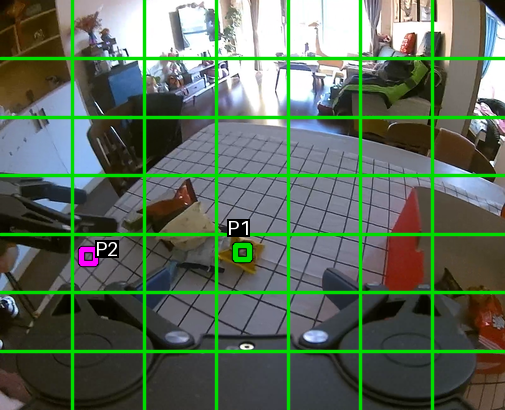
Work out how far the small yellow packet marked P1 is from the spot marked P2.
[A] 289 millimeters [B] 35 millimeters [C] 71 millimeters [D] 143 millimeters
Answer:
[A] 289 millimeters
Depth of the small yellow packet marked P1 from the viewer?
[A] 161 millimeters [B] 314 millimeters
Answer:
[B] 314 millimeters
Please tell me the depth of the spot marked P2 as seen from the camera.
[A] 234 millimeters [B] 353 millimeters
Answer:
[B] 353 millimeters
